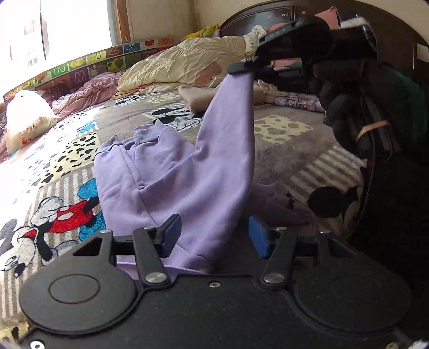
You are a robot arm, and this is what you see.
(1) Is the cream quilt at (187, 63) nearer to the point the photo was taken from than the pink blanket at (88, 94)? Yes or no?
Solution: Yes
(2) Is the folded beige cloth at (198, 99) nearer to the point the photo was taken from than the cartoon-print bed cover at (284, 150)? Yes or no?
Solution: No
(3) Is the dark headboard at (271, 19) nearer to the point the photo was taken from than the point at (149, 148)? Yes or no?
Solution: No
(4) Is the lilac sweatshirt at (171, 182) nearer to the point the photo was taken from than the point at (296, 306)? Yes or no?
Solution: No
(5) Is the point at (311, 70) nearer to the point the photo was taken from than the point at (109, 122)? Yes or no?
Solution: Yes
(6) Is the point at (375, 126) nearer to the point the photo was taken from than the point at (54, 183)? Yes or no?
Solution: Yes
